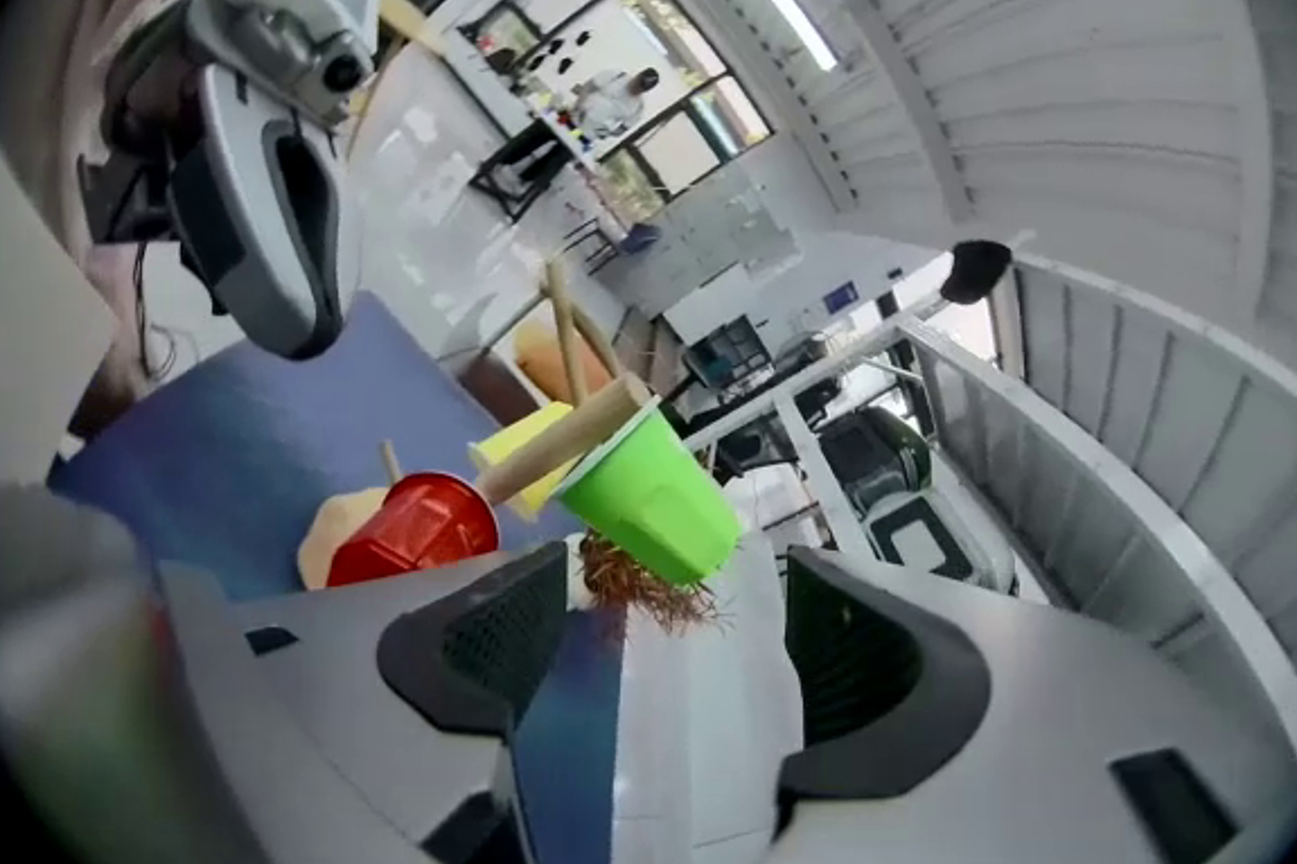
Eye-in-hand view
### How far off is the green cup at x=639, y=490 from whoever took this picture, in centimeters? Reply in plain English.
The distance between the lens and the green cup at x=639, y=490 is 13.5cm.

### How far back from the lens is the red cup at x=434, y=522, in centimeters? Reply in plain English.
The depth of the red cup at x=434, y=522 is 13.2cm.

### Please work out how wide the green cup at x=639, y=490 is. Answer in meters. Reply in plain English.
Side to side, the width of the green cup at x=639, y=490 is about 0.051m.

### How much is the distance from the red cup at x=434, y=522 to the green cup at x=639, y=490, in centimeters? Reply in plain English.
The estimated distance from the green cup at x=639, y=490 to the red cup at x=434, y=522 is 9.8cm.

